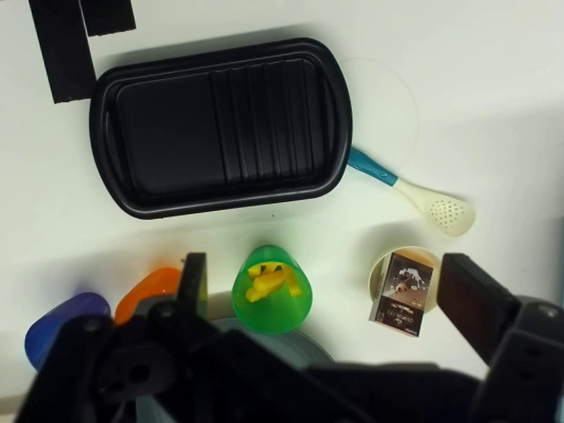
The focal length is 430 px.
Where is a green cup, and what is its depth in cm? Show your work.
Location: (274, 315)
Edges: (242, 321), (298, 266)
Span in pixels = √((298 − 242)² + (321 − 266)²) = 78 px
Actual span ≈ 8.0 cm
Depth = focal length × actual span ÷ span in pixels = 430 × 8.0 ÷ 78 = 44.1 cm
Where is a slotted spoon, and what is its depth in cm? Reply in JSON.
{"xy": [451, 213], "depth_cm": 45.5}
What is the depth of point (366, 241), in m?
0.475
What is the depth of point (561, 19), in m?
0.405
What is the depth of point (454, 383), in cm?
9.1
